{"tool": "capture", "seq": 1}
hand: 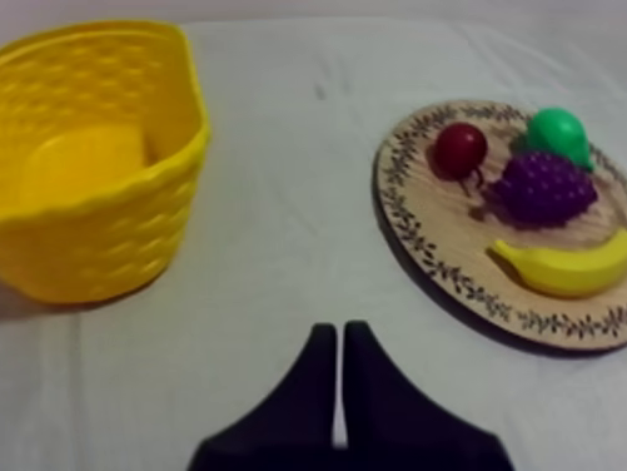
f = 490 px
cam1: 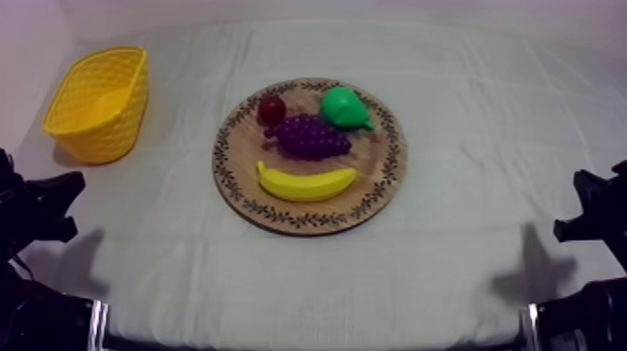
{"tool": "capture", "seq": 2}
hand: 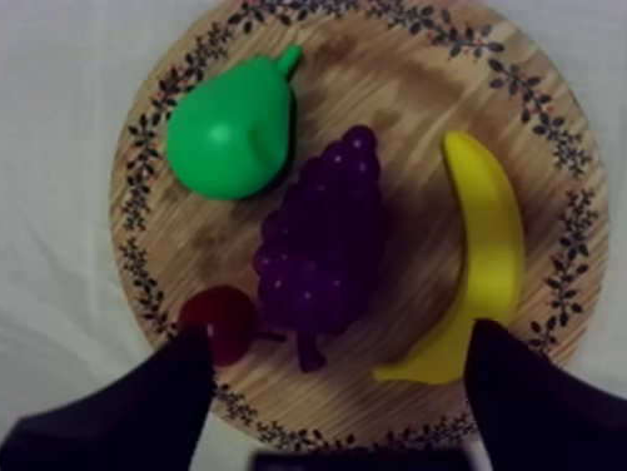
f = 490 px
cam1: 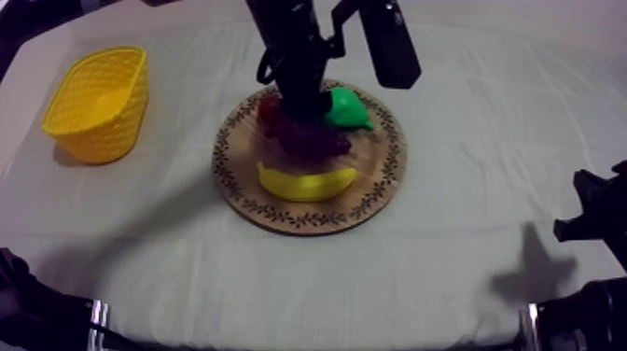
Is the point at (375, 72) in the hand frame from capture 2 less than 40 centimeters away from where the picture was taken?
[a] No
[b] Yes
b
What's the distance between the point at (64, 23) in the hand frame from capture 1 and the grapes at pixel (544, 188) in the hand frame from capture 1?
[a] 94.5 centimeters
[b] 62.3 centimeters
b
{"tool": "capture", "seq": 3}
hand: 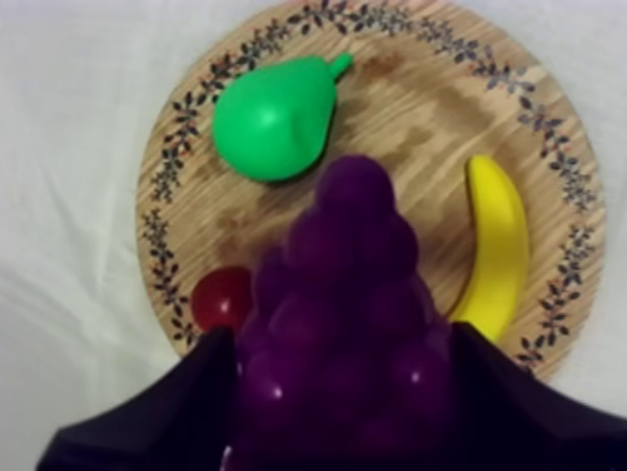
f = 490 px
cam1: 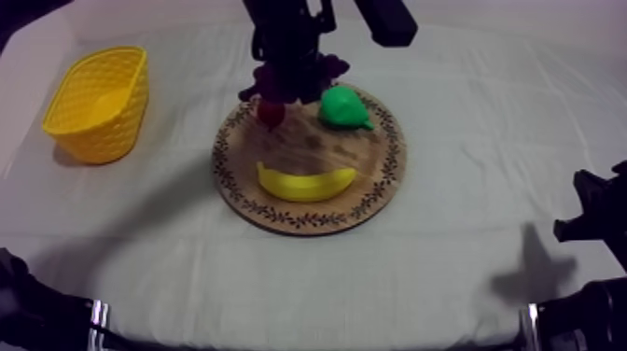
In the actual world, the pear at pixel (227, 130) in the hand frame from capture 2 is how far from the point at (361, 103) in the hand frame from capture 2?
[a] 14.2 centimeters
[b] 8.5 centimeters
b
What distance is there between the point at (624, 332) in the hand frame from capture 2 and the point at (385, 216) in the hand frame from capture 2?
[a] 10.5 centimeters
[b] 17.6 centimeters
b
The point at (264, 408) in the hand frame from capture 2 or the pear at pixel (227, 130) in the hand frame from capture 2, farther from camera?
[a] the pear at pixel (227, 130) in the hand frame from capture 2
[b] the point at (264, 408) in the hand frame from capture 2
b
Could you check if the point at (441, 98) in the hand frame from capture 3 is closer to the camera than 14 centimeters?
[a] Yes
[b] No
b
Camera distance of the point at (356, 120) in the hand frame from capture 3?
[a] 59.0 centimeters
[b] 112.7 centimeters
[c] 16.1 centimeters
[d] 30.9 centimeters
d
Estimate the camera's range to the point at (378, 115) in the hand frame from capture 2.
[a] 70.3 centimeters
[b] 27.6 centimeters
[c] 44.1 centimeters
b
